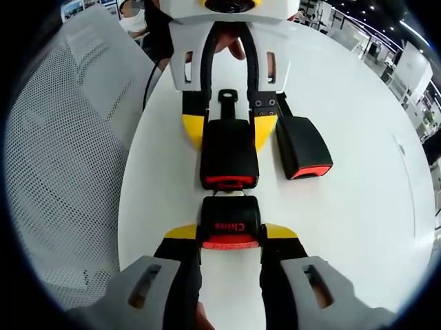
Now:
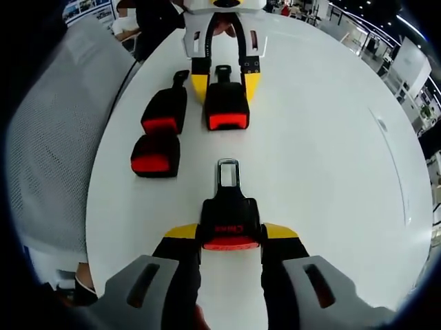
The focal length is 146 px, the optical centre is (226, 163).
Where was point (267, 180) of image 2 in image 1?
[335, 221]
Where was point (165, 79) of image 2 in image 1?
hidden
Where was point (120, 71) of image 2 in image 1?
[136, 73]
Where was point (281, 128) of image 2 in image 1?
[340, 164]
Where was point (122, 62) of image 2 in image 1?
[140, 62]
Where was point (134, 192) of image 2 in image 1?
hidden
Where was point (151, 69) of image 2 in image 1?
hidden
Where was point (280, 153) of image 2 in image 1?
[342, 192]
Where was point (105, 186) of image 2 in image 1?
[143, 241]
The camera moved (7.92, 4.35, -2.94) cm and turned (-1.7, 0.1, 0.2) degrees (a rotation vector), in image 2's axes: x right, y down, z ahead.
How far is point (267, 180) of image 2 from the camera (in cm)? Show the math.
Same point in image 1: (335, 221)
Lens distortion: too large to triangulate
Depth by eye ≈ 15.3 cm
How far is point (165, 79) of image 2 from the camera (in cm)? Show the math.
Same point in image 1: hidden, so can't triangulate
Depth by eye ≈ 23.5 cm
